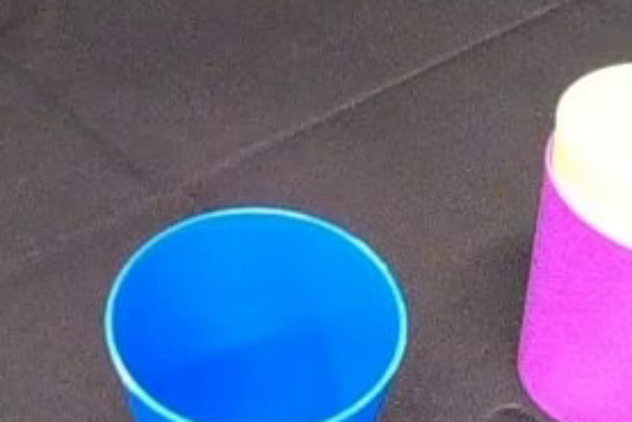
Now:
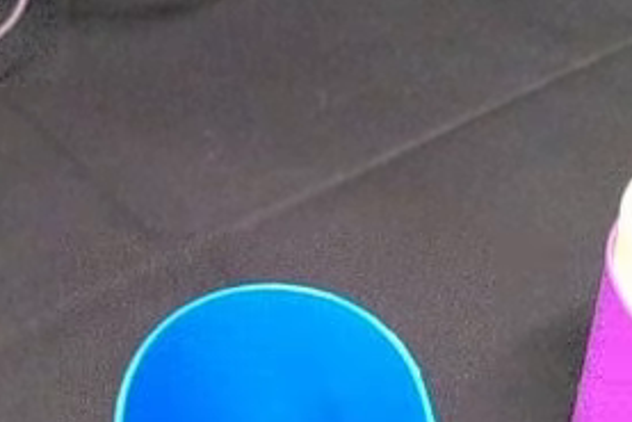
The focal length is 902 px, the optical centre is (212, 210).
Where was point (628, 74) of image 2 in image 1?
[578, 22]
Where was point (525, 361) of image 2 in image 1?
[484, 274]
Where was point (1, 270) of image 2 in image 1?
[3, 208]
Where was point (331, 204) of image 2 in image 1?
[306, 143]
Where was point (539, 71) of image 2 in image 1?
[496, 22]
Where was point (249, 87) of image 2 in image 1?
[227, 41]
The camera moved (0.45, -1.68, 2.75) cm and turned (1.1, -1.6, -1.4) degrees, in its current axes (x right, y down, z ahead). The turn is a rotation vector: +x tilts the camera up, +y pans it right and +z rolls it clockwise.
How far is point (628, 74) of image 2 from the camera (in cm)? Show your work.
Same point in image 1: (578, 22)
Lens distortion: small
Corrected for the turn = (578, 22) rotated by (-1.1, 1.6, 1.4) degrees = (611, 47)
Parallax in y = 47 - 74 = -27 px
Pixels from centre = 47 - 210 = -163 px
Depth = (focal length * move down - pixels from centre * move ahead) / parallax = (902 * (-1.68) - (-163) * 2.75) / (-27) = (-1515.36 - (-448.25)) / (-27) = -1067.11 / (-27) = 39.5 cm
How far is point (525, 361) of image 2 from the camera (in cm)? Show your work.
Same point in image 1: (484, 274)
Lens distortion: small
Corrected for the turn = (484, 274) rotated by (-1.1, 1.6, 1.4) degrees = (510, 299)
Parallax in y = 299 - 361 = -62 px
Pixels from centre = 299 - 210 = 89 px
Depth = (focal length * move down - pixels from centre * move ahead) / parallax = (902 * (-1.68) - 89 * 2.75) / (-62) = (-1515.36 - 244.75) / (-62) = -1760.11 / (-62) = 28.4 cm
